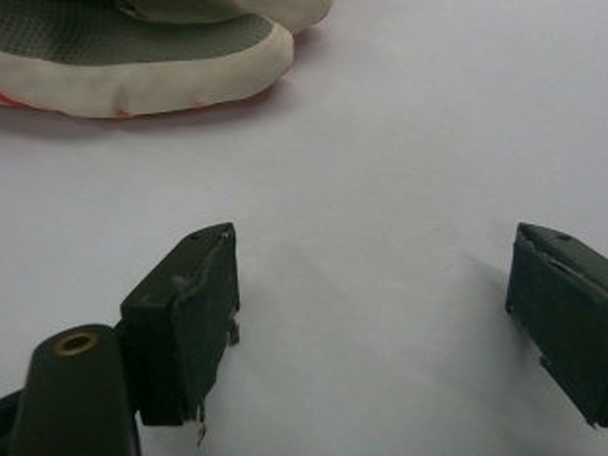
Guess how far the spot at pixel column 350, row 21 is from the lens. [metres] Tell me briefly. Looks like 0.168 m.
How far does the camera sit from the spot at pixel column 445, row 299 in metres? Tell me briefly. Maybe 0.107 m.
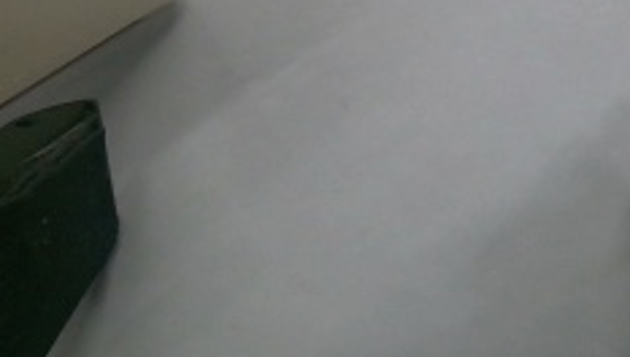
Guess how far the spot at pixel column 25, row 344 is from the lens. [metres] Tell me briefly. Looks like 0.070 m.
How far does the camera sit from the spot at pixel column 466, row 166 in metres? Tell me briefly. Maybe 0.099 m.
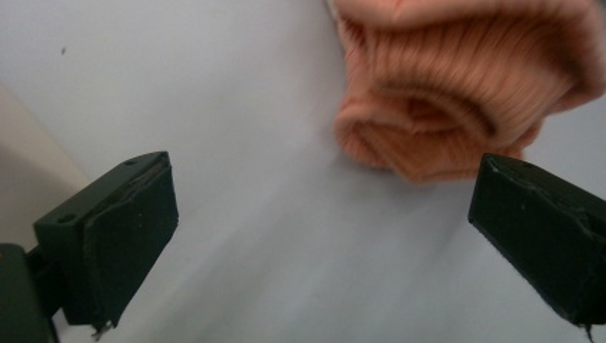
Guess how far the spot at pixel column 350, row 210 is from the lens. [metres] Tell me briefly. Looks like 0.154 m.
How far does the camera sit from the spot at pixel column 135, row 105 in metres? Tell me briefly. Maybe 0.165 m.
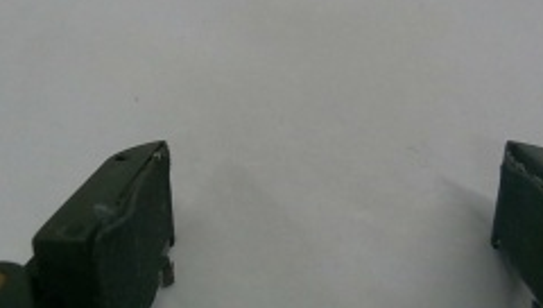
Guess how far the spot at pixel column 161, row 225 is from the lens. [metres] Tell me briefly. Looks like 0.094 m.
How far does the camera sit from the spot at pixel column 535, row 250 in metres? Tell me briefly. Maybe 0.084 m.
